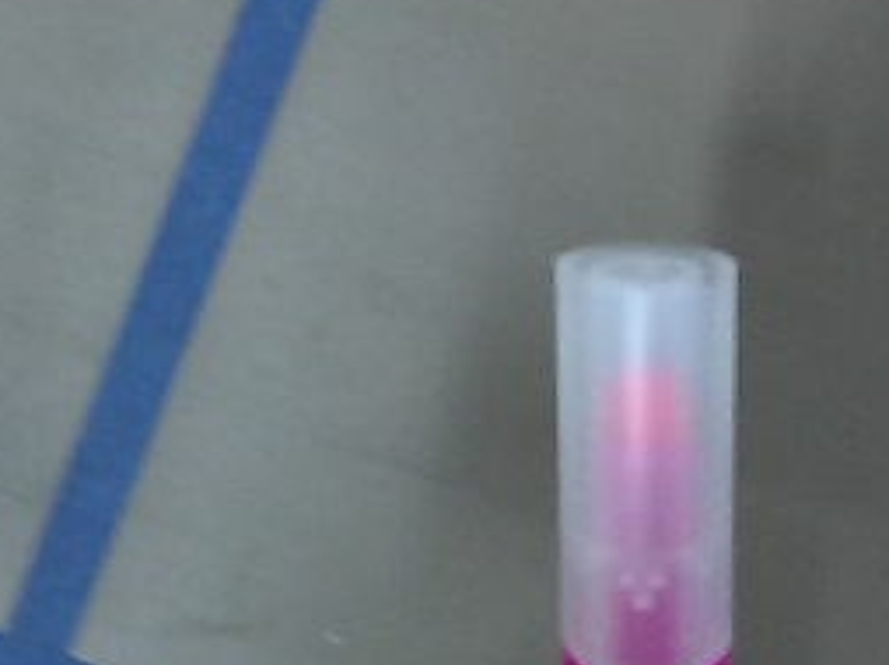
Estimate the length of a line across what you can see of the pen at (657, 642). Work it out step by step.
Actual size: about 1.5 cm
Opposite edges: (565, 642), (729, 642)
Size in the image = 729 - 565 = 164 px
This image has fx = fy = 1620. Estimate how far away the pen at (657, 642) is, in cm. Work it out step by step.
Depth = focal length * actual size / size in the image = 1620 * 1.5 / 164 = 14.8 cm
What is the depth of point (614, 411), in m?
0.15
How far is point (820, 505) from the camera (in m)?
0.23
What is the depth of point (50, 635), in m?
0.24
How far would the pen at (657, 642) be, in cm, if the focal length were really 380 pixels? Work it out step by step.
Depth = focal length * actual size / size in the image = 380 * 1.5 / 164 = 3.5 cm
